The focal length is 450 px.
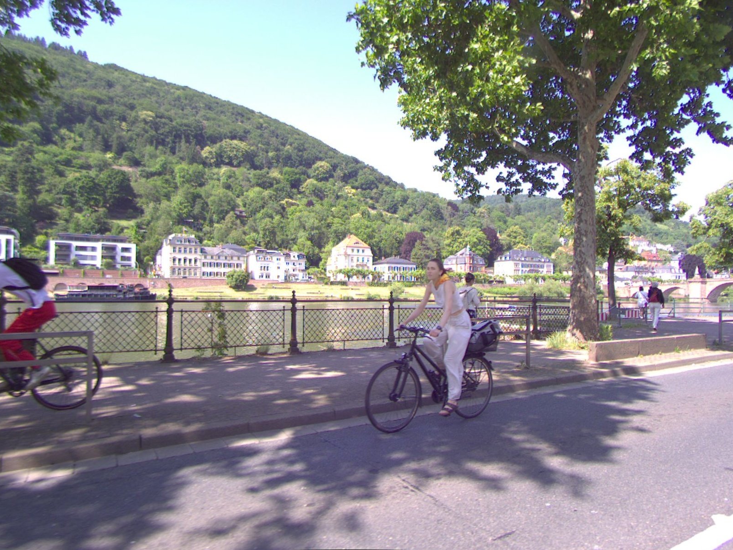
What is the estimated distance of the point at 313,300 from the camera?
9.81 m

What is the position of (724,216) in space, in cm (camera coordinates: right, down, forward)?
(2052, -322, 2653)

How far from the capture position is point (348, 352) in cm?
849

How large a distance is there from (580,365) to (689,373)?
1.76 meters

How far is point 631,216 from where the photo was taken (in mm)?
22241

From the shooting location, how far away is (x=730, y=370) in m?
8.05

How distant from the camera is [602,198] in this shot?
67.8ft

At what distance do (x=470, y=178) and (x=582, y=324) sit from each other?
19.9 ft

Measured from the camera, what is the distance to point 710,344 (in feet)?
34.7

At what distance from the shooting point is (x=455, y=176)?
15481 mm

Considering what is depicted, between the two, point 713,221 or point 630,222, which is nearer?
point 630,222

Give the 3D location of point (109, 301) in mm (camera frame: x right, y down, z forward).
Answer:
(-4533, 455, 7817)

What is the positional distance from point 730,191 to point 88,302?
32383mm

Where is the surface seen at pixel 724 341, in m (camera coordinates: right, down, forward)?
(8.71, 1.56, 11.23)

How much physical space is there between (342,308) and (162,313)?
12.4 ft

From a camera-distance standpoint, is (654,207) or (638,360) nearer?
(638,360)

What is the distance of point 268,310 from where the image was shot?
9.39 m

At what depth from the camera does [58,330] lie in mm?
4842

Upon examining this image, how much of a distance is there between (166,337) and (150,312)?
0.54m

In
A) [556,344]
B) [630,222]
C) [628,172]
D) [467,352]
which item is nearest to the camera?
[467,352]

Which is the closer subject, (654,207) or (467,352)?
(467,352)

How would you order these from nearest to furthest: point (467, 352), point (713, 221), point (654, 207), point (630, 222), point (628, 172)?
point (467, 352)
point (628, 172)
point (654, 207)
point (630, 222)
point (713, 221)

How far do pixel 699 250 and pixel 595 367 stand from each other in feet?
85.7
